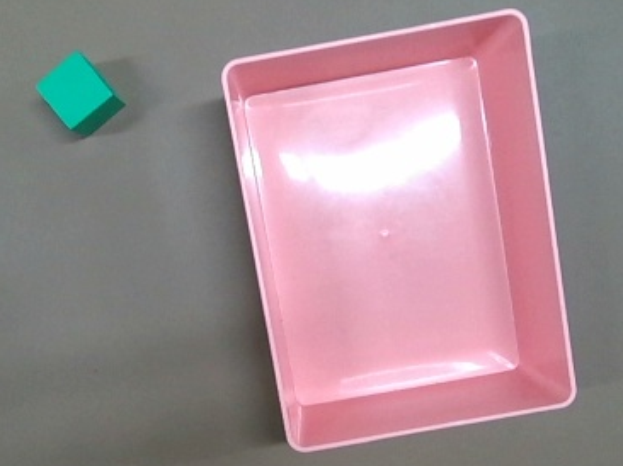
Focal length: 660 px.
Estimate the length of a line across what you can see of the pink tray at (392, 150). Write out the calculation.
Physical span ≈ 32.0 cm
Opposite edges: (372, 35), (440, 426)
Apparent span = √((440 − 372)² + (426 − 35)²) = 397 px
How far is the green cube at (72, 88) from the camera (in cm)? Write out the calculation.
Physical span ≈ 5.9 cm
Opposite edges: (56, 69), (103, 123)
Apparent span = √((103 − 56)² + (123 − 69)²) = 72 px
Depth = focal length × physical span / apparent span = 660 × 5.9 / 72 = 54.1 cm
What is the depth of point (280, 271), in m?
0.626
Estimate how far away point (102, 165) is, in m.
0.618
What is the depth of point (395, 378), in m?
0.635
